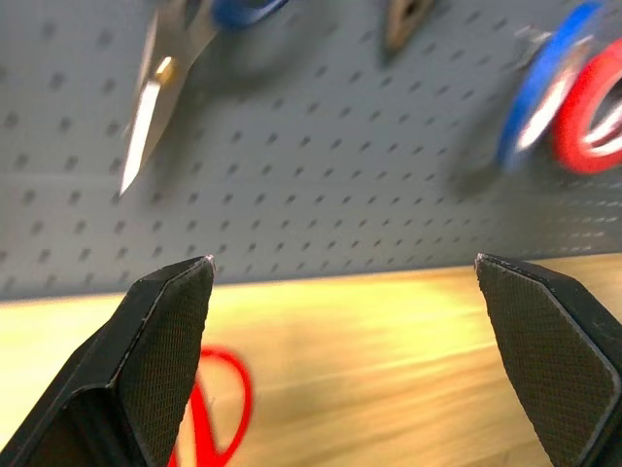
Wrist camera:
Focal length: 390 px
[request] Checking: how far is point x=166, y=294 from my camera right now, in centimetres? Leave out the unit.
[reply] 7.5
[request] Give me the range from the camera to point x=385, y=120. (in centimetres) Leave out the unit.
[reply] 29.5
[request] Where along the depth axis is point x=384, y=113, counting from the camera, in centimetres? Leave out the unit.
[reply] 29.0
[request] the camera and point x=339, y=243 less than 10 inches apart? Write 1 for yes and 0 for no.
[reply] 0
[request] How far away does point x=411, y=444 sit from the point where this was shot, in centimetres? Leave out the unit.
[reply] 27.2
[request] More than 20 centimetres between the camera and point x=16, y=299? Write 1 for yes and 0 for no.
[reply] 1
